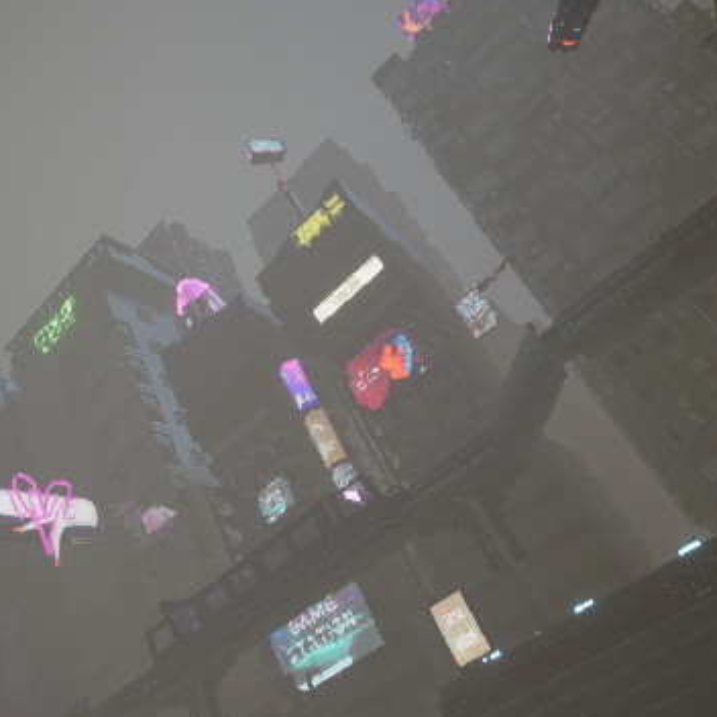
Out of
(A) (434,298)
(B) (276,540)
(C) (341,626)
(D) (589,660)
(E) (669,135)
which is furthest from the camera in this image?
(A) (434,298)

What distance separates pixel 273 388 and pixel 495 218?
25.8m

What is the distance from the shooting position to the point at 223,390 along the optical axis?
207ft

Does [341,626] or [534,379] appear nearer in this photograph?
[534,379]

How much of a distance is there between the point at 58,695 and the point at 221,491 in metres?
38.8

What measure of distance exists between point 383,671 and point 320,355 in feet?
96.7

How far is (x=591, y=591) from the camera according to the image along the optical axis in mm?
41351

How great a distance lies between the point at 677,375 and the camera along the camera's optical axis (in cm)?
4318

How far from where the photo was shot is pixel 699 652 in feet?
94.1

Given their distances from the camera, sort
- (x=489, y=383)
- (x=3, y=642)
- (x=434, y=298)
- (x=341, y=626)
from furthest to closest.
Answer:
(x=3, y=642) → (x=434, y=298) → (x=489, y=383) → (x=341, y=626)

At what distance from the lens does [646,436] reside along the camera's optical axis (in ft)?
142

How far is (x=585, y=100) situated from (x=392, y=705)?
1858 inches

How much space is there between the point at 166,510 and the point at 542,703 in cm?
4932

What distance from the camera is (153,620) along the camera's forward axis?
6575 cm

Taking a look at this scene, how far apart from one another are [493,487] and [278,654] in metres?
25.5

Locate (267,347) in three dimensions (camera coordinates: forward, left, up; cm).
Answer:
(6176, 882, 76)

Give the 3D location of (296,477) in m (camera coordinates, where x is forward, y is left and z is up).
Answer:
(56.78, 5.69, -10.80)

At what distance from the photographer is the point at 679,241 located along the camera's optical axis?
35.1m

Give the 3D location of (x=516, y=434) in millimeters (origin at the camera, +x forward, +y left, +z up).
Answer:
(37899, -8942, -4599)

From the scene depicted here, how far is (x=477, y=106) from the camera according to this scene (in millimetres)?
57130

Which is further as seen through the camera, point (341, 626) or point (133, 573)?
point (133, 573)

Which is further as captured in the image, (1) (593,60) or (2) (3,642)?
(2) (3,642)

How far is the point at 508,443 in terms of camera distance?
3735cm
